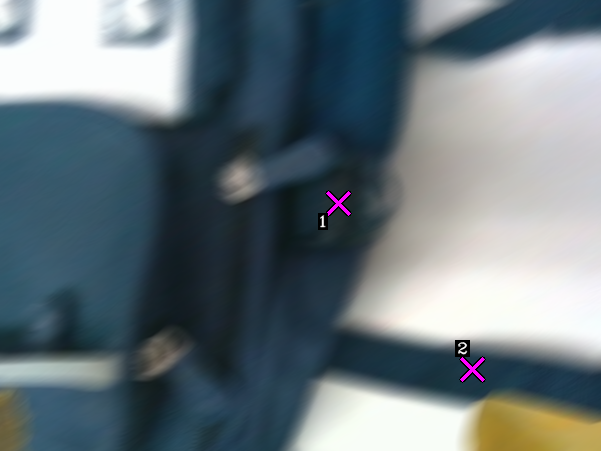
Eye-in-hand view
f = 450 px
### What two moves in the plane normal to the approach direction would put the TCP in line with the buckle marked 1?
0.032 meters to the right and 0.018 meters up

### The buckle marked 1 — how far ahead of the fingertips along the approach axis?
about 0.079 meters

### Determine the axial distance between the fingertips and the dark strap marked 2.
about 0.080 meters

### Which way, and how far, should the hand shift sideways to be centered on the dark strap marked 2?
0.096 meters to the right

